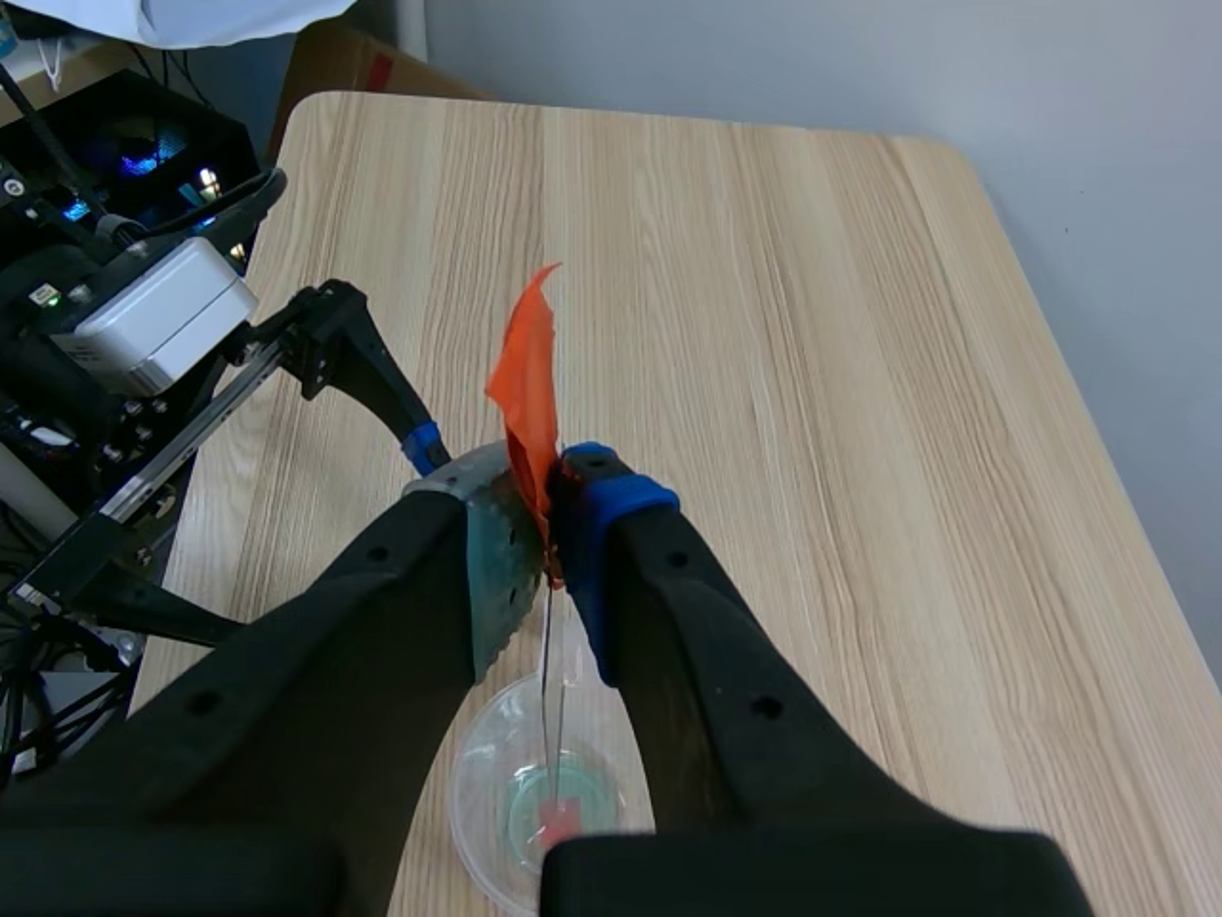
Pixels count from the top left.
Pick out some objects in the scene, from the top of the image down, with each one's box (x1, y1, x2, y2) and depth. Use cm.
- cardboard box: [267, 19, 491, 160], 88.3 cm
- cardboard box: [0, 38, 134, 126], 60.1 cm
- clear plastic cup: [449, 632, 653, 917], 35.3 cm

